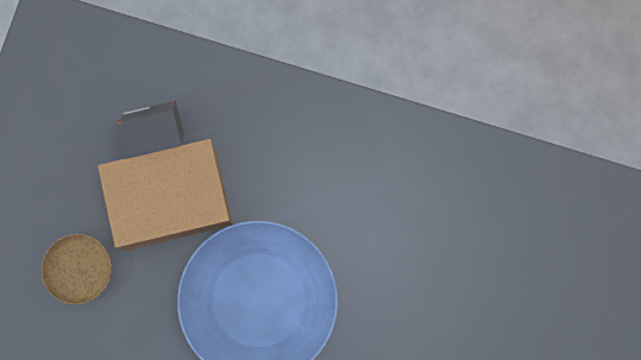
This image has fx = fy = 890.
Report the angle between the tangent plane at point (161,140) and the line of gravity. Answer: 72 deg
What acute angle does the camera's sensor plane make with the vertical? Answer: 83 deg
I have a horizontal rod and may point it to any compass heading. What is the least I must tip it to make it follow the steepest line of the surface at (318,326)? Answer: 55 deg
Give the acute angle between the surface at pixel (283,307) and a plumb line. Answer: 90 deg
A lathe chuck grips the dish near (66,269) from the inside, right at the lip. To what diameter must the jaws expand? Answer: 79 mm
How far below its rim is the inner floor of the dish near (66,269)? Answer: 11 mm
